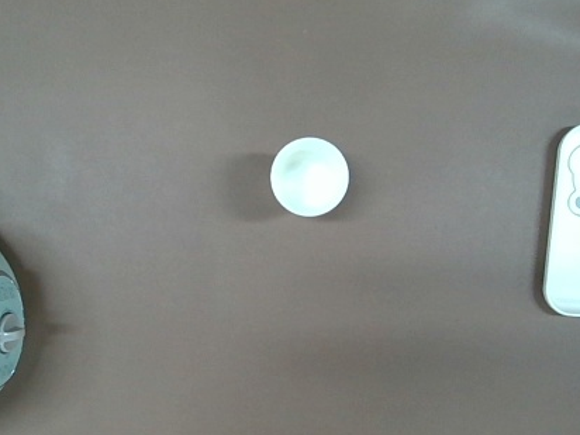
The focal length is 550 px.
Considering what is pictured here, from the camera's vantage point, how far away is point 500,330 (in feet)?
2.131

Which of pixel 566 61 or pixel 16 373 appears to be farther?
pixel 566 61

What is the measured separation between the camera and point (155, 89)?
2.026ft

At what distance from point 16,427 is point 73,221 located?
249mm

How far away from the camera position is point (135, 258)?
0.610m

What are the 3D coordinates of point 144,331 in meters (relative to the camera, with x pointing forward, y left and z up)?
(0.608, 0.168, -0.131)

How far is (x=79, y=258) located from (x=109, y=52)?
0.763ft

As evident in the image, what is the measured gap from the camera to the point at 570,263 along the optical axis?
0.656 m

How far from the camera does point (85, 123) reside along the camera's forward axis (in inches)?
23.96

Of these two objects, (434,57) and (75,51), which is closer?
(75,51)

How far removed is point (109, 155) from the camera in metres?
0.610

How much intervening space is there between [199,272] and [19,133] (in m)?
0.255

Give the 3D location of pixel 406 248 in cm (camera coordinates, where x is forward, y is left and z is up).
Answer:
(64.1, -13.3, -3.7)

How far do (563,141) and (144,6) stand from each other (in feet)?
1.638

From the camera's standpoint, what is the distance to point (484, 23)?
656mm

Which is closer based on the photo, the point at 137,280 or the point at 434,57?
the point at 137,280

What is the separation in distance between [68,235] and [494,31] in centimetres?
53.7

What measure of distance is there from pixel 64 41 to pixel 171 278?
11.38 inches

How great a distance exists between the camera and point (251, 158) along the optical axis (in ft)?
2.057

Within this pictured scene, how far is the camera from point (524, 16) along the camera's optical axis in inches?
26.02

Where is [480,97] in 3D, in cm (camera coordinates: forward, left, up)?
(65.4, -21.6, 13.5)
